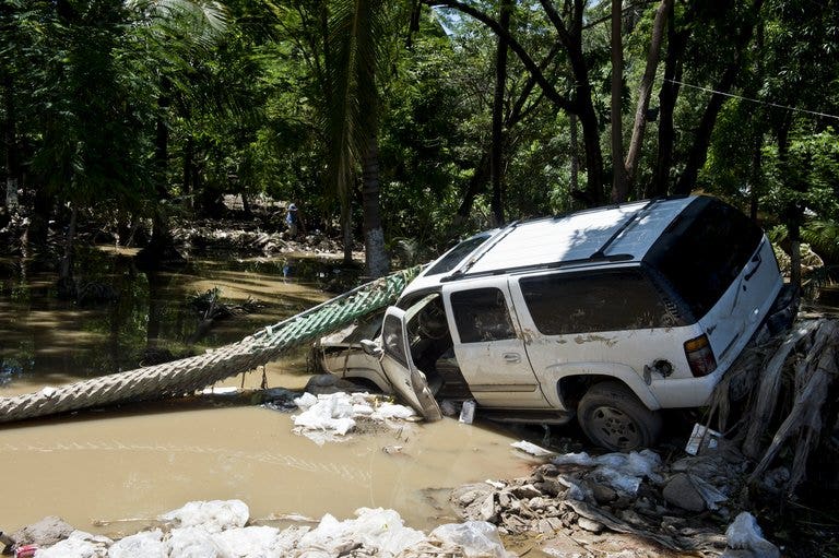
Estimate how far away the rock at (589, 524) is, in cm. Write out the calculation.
Edges: (577, 521), (602, 530)
Physical span ≈ 17.7 cm
Span in pixels = √((602 − 577)² + (530 − 521)²) = 27 px
Focal length ≈ 700 px
Depth = focal length × physical span ÷ span in pixels = 700 × 17.7 ÷ 27 = 458.9 cm
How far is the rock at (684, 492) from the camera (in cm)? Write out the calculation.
Edges: (675, 474), (699, 512)
Physical span ≈ 31.3 cm
Span in pixels = √((699 − 675)² + (512 − 474)²) = 45 px
Depth = focal length × physical span ÷ span in pixels = 700 × 31.3 ÷ 45 = 486.9 cm
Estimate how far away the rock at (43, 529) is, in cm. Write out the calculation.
Edges: (17, 543), (66, 522)
Physical span ≈ 33.8 cm
Span in pixels = √((66 − 17)² + (543 − 522)²) = 53 px
Depth = focal length × physical span ÷ span in pixels = 700 × 33.8 ÷ 53 = 446.4 cm
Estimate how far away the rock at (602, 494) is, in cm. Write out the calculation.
Edges: (592, 495), (617, 496)
Physical span ≈ 17.5 cm
Span in pixels = √((617 − 592)² + (496 − 495)²) = 25 px
Depth = focal length × physical span ÷ span in pixels = 700 × 17.5 ÷ 25 = 490.0 cm
